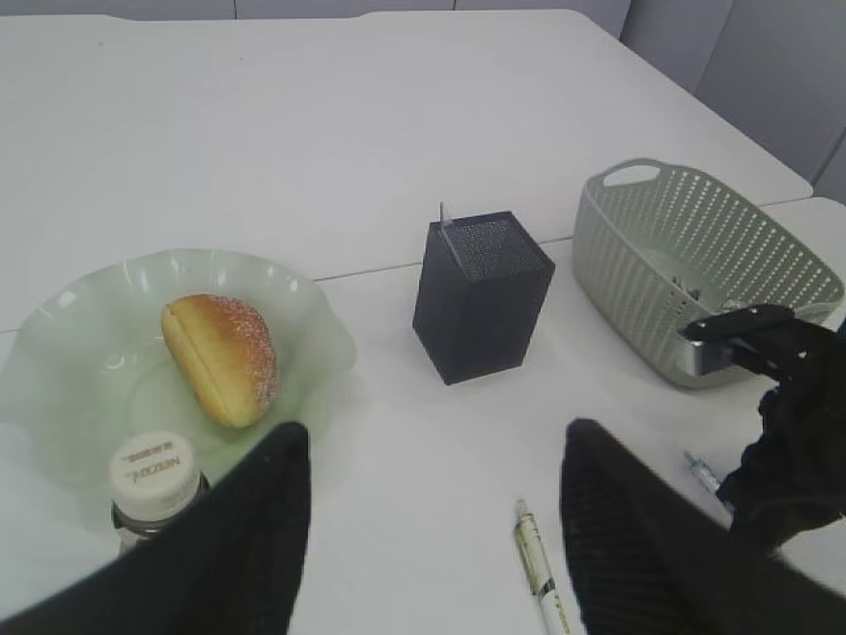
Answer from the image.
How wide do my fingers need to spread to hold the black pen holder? About 9 centimetres
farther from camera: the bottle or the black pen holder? The black pen holder
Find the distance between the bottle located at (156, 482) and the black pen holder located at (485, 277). About 26 centimetres
